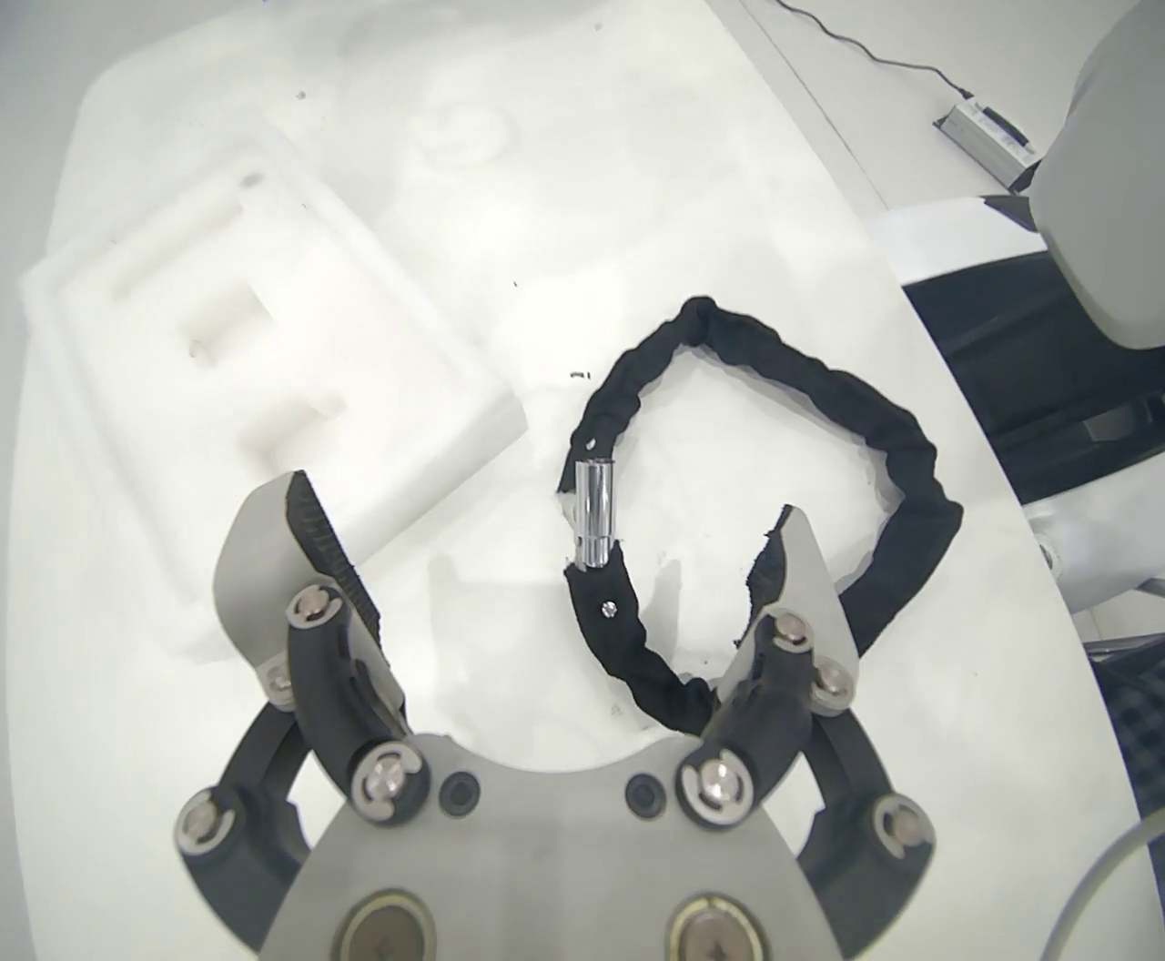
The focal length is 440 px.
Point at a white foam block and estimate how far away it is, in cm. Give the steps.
Position in the image: (224, 335)
Edges: (94, 482), (405, 274)
Size in pixels = √((405 − 94)² + (482 − 274)²) = 374 px
Physical size ≈ 20.2 cm
Distance = focal length × physical size / size in pixels = 440 × 20.2 / 374 = 23.8 cm
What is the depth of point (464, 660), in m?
0.217
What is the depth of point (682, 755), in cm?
6.3
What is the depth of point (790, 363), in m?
0.229
